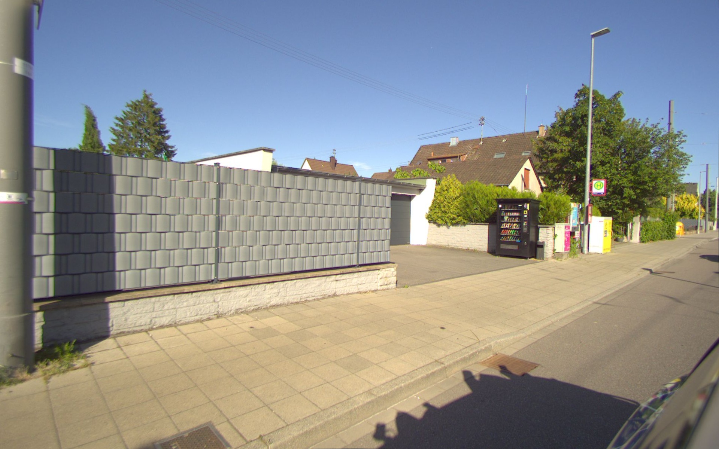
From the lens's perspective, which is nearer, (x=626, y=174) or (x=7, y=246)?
(x=7, y=246)

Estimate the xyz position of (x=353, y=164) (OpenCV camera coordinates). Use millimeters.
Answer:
(-154, -8984, 62292)

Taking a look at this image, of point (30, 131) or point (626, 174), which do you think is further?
point (626, 174)

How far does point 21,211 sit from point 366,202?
15.1ft

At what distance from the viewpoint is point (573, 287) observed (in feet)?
27.2

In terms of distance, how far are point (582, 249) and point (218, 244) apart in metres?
15.1

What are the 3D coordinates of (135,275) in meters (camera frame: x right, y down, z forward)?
(-2.44, 0.60, 4.14)

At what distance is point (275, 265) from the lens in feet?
17.5

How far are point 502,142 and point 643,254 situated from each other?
28.4m

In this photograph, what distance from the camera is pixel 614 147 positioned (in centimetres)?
2224

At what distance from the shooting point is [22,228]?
118 inches

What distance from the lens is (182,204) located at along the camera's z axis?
442cm

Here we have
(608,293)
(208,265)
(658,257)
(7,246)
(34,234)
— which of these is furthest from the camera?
(658,257)

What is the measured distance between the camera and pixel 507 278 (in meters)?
8.66

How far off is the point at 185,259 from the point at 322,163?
5295 cm

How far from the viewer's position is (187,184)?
4485 millimetres

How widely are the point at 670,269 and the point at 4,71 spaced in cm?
1599

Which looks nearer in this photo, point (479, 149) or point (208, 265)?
point (208, 265)

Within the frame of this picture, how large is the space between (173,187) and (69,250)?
1.18m

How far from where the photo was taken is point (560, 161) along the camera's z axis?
986 inches

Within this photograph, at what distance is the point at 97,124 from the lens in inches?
678

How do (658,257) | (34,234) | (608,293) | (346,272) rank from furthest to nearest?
(658,257), (608,293), (346,272), (34,234)

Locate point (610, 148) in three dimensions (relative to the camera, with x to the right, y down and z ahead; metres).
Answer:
(15.16, -4.10, 22.05)
